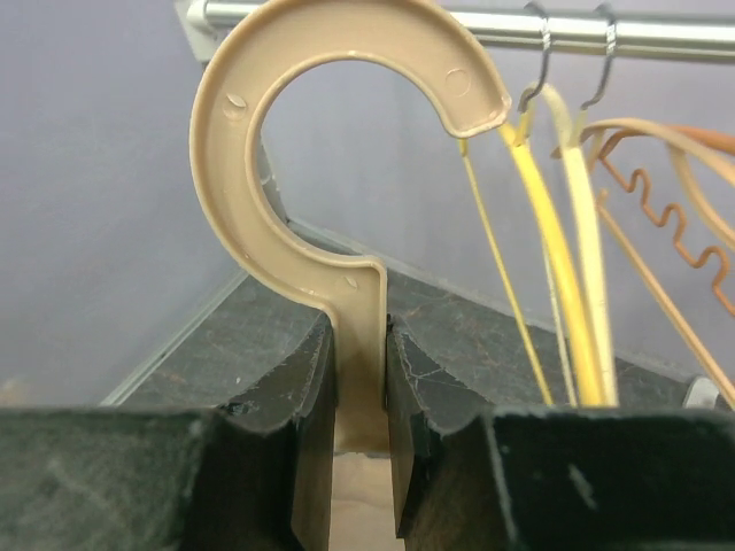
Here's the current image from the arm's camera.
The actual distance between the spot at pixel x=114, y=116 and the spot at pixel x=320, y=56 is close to 0.686 m.
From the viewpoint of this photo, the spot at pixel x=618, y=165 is 0.494 m away.
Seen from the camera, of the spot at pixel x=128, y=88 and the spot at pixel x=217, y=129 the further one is the spot at pixel x=128, y=88.
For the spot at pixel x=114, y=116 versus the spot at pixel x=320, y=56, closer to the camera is the spot at pixel x=320, y=56.
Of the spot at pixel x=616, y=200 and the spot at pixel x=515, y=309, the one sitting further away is the spot at pixel x=515, y=309.
